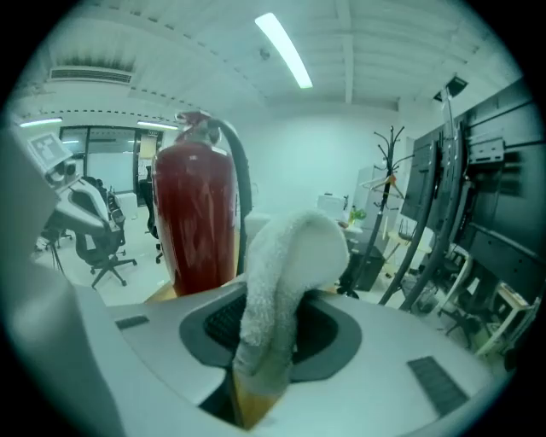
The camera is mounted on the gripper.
Question: How far from the camera would you say the cloth at (286, 265) is (millimeters)? Just the number.
Answer: 76

Question: Could you work out the distance between the cloth at (286, 265) and point (274, 110) (millimeters)? Just the number.
Answer: 3078

Question: how much further is point (348, 183) than point (314, 256) from the cam
In millimeters, please. Just the number.
Answer: 1862

Question: Between point (274, 110) and point (171, 150), which is at greater depth?
Answer: point (274, 110)

Question: Where along the depth axis is point (281, 163), counting from the camera (millimeters)? Just the number.
Answer: 2406

